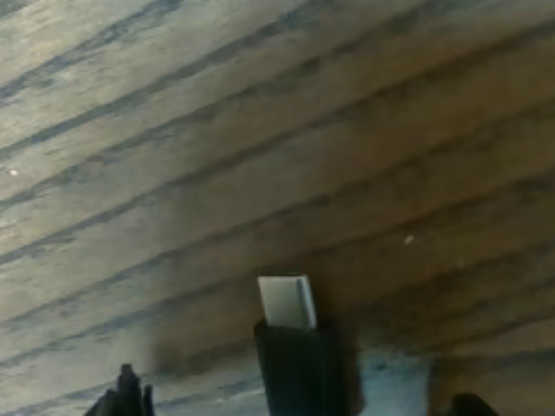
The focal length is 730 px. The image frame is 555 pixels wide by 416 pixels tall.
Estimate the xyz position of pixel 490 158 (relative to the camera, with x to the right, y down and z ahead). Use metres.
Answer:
(0.027, -0.006, 0.092)

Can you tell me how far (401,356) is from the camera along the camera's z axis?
3.99 inches

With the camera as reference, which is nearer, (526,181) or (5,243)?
(526,181)

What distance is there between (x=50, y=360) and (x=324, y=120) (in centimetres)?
5.7

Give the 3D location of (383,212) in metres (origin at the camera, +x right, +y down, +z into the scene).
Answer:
(0.014, 0.000, 0.097)

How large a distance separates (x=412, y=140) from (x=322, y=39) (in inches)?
0.69

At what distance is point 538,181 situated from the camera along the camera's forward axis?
9.1 centimetres

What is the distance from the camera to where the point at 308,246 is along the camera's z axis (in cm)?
10.0

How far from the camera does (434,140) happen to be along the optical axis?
93mm

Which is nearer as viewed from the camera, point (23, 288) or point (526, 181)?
point (526, 181)

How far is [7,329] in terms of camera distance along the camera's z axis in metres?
0.116

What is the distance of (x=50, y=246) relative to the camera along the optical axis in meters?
0.110

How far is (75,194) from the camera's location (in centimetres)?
10.7

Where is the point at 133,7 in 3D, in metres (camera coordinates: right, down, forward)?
(-0.019, -0.027, 0.098)

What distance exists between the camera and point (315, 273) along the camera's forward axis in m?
0.101

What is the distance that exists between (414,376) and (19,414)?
0.206 ft

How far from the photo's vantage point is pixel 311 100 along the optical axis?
9.5cm
